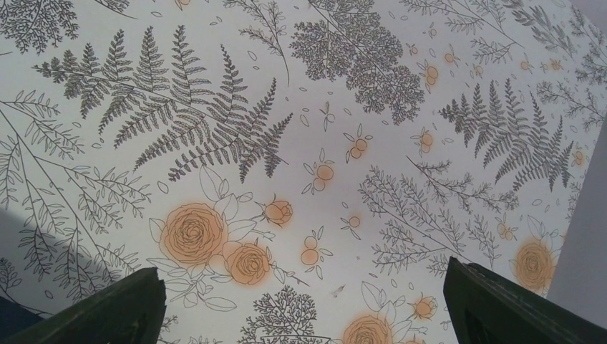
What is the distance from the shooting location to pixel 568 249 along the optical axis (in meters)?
0.288

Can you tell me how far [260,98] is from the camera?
219mm

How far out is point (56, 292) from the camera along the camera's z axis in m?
0.174

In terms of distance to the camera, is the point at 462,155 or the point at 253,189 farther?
the point at 462,155

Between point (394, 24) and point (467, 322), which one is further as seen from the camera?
point (394, 24)

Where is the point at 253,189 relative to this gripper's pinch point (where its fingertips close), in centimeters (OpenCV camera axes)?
(-3.7, -2.4, 11.6)

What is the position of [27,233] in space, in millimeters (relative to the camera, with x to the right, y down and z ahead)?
(-158, 34, 173)

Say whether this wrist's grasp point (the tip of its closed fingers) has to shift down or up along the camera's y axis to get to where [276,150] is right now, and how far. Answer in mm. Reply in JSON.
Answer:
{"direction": "up", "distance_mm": 51}

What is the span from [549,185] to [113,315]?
1.154 feet

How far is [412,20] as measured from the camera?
0.860 ft

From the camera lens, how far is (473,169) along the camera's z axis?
26.5 cm

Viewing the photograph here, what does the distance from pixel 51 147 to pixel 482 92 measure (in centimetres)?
33.1

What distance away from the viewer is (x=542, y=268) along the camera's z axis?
0.907 ft

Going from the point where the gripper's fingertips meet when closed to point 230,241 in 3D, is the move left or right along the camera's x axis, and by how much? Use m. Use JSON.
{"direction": "left", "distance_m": 0.051}

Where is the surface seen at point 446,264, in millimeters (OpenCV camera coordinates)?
(115, 72, 248)

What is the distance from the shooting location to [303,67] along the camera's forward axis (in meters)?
0.230

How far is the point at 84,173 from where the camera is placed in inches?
7.22

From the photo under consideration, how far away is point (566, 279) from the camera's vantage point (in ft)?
0.929

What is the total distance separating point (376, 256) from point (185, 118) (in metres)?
0.168

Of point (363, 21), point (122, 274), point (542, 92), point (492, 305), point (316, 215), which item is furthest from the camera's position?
point (542, 92)

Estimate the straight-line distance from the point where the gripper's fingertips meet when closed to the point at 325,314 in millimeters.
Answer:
138

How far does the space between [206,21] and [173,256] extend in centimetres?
16.0

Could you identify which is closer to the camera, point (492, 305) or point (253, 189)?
point (492, 305)

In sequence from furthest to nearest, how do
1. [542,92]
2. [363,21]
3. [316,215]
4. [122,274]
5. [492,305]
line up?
1. [542,92]
2. [363,21]
3. [316,215]
4. [122,274]
5. [492,305]

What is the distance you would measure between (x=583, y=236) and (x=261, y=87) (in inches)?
13.07

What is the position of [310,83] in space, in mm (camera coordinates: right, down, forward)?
(4, -68, 231)
